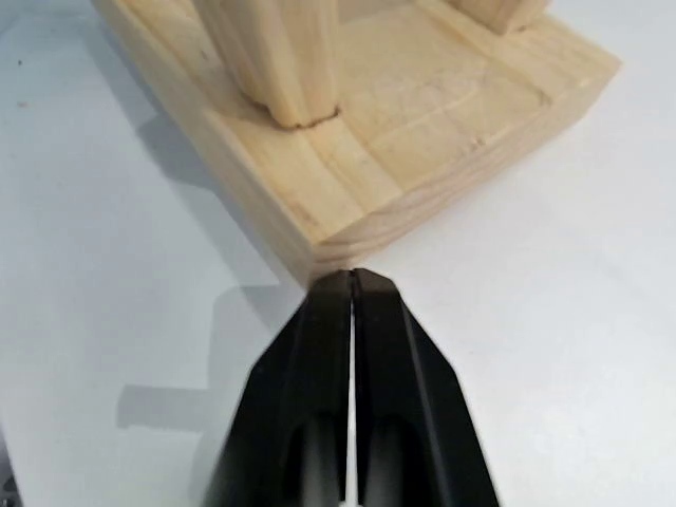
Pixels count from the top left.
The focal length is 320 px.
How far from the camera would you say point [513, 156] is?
12.9 cm
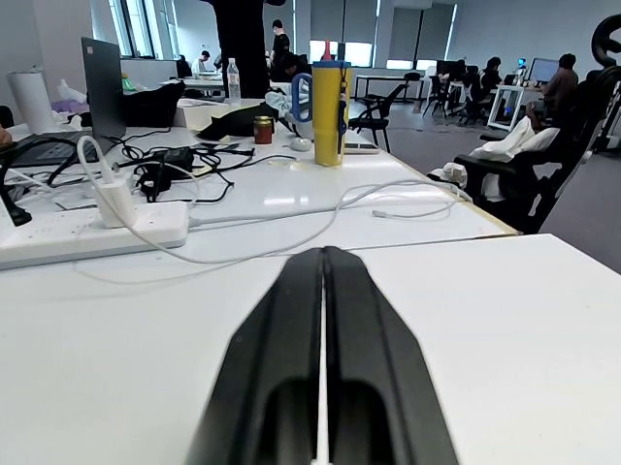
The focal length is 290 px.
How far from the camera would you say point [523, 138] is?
111.8 cm
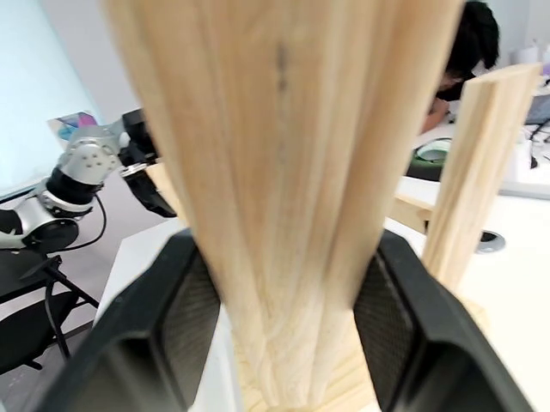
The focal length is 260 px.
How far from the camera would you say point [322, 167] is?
5.2 cm
